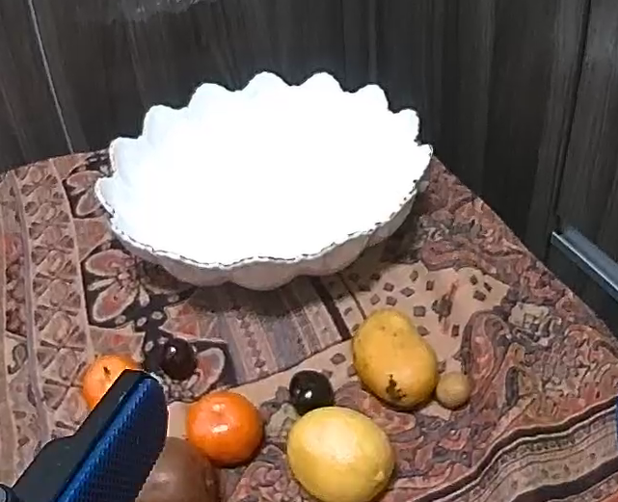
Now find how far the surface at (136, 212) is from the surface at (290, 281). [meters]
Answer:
0.151 m.
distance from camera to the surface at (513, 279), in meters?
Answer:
0.442 m.
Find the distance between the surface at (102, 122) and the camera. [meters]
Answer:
0.721 m.
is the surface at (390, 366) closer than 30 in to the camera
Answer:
Yes.
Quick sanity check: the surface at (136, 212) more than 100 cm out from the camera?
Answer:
No.
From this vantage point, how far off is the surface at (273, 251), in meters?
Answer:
0.488 m.
